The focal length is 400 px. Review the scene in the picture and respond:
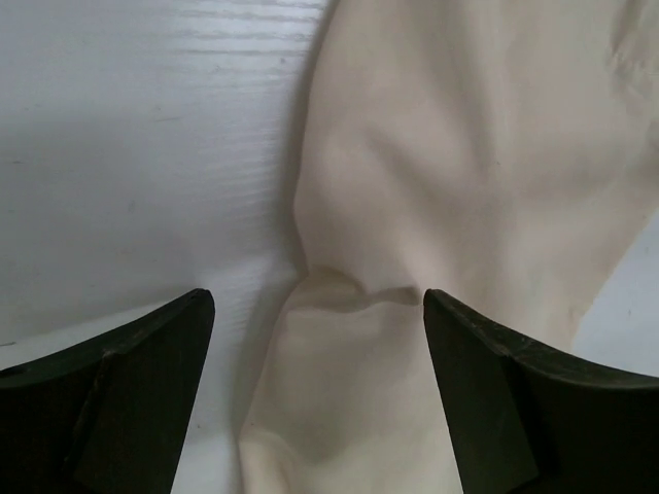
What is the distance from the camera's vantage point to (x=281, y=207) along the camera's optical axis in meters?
0.15

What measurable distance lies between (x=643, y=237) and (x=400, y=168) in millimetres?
179

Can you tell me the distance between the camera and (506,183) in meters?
0.17

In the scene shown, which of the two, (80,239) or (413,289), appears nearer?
(80,239)

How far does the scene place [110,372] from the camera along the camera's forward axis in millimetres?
83

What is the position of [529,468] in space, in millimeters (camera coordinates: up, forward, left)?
(-40, 73, -36)

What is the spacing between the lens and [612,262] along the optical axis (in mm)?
231

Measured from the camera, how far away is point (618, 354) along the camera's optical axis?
270 millimetres

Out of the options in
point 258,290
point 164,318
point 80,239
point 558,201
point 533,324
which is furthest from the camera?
point 533,324

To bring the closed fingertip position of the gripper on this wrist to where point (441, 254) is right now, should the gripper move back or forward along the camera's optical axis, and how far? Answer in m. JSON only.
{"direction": "forward", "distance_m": 0.027}

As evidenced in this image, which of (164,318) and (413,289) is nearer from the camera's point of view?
(164,318)

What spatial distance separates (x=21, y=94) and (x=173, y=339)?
83 mm

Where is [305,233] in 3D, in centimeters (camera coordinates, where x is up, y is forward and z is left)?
(0.8, 15.4, 1.0)

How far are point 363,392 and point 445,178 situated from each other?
9.6cm

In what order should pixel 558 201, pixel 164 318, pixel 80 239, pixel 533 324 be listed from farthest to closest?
pixel 533 324, pixel 558 201, pixel 80 239, pixel 164 318

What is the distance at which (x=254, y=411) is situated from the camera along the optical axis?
0.17m

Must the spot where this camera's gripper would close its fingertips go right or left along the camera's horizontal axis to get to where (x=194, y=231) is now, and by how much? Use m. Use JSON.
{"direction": "left", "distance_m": 0.044}

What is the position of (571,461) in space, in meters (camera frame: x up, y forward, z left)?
(-0.033, 0.062, -0.038)

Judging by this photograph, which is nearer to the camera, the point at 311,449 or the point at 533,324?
the point at 311,449

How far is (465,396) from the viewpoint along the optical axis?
0.346 ft

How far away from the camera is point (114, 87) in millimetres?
122

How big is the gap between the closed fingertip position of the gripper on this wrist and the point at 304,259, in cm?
2.0

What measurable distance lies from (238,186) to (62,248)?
0.06 metres

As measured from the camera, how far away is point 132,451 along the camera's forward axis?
92 millimetres

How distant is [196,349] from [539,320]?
7.05 inches

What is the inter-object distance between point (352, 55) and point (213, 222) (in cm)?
7.7

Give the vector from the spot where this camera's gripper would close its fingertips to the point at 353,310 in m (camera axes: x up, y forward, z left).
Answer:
(-0.007, 0.013, -0.014)
